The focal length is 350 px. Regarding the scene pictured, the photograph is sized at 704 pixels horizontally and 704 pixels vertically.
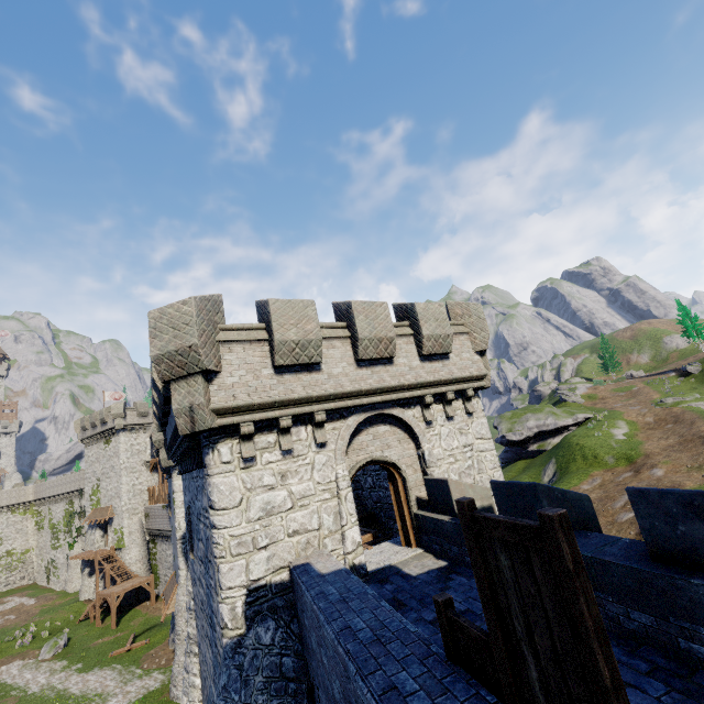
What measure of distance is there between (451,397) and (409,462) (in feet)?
8.81

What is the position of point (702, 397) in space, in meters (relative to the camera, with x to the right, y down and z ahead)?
(44.29, 5.77, 44.50)

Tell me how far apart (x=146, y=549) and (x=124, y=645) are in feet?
42.4

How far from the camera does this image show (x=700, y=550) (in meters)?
4.38

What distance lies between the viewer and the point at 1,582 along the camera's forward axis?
5534cm

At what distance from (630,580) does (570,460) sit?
43967 mm

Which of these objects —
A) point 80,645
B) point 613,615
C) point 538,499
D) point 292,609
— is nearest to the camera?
point 613,615

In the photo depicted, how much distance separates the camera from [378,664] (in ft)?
13.0

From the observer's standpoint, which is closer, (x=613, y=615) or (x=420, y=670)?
(x=420, y=670)

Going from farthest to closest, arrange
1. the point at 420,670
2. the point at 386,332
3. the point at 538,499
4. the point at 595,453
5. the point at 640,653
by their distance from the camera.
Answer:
the point at 595,453 > the point at 386,332 > the point at 538,499 > the point at 640,653 > the point at 420,670

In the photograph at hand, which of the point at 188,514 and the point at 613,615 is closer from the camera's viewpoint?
the point at 613,615

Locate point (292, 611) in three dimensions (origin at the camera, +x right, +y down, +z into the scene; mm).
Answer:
(-1404, 6066, 8242)

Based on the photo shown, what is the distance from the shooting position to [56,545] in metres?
56.3

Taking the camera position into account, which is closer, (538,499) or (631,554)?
(631,554)

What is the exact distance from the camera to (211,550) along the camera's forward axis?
338 inches

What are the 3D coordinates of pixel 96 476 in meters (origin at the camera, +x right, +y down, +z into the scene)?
(-33.81, 16.50, 46.53)

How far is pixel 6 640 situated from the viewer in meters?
35.3

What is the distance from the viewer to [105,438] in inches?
1829

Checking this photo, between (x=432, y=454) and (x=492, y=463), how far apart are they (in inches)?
113

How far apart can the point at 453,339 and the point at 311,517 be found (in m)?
7.80

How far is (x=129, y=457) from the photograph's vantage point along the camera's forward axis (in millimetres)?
44625

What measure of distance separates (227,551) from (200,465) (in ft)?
7.21

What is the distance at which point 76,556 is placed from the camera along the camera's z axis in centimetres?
4409
